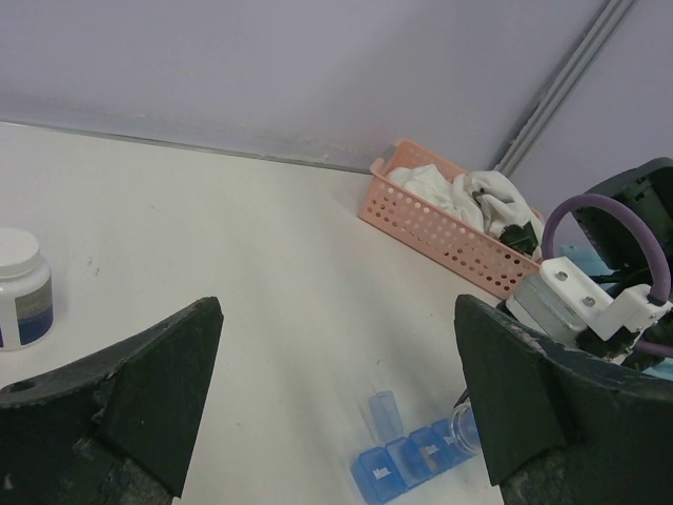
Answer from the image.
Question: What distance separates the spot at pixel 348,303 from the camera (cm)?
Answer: Roughly 49.1 cm from the viewpoint.

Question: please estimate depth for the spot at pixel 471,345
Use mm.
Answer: The camera is 129 mm from the spot at pixel 471,345.

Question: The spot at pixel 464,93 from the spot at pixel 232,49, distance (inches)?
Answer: Best guess: 17.6 in.

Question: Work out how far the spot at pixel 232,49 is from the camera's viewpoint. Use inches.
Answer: About 22.7 in.

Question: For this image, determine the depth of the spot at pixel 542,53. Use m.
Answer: 0.793 m or so.

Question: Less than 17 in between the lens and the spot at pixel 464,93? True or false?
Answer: false

